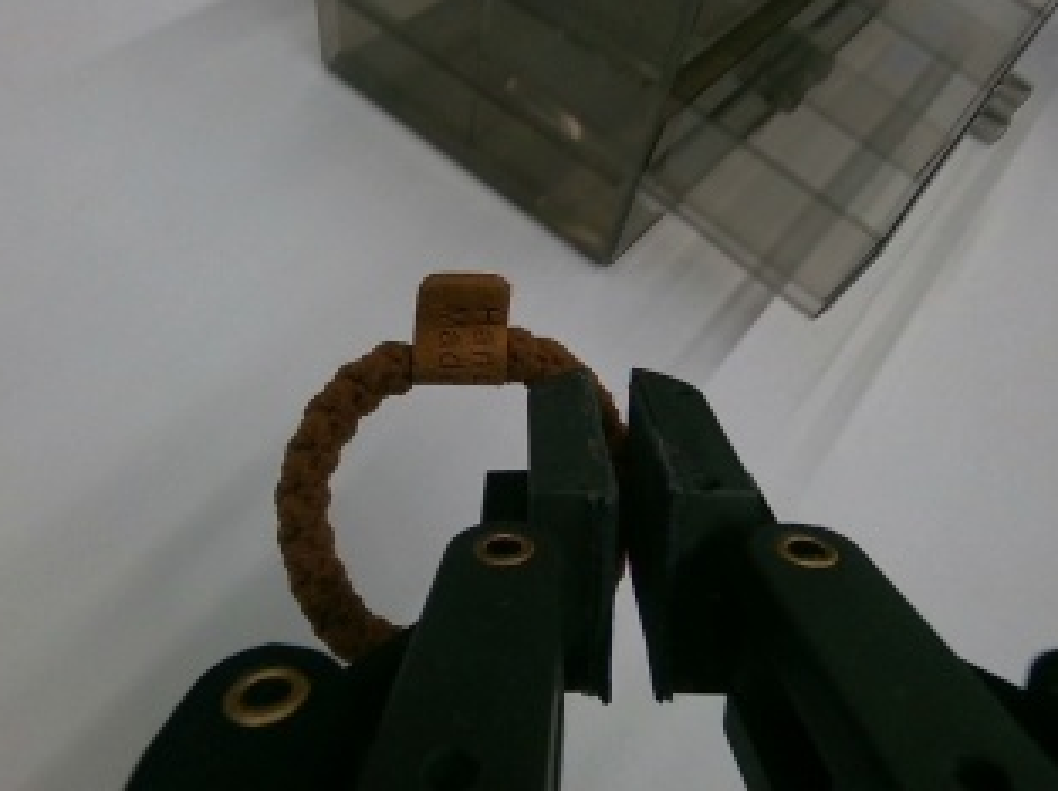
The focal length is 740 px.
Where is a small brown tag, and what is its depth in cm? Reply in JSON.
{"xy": [461, 305], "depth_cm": 10.3}
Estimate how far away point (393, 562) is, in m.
0.19
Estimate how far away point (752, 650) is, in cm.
7.4
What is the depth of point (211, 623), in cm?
17.3
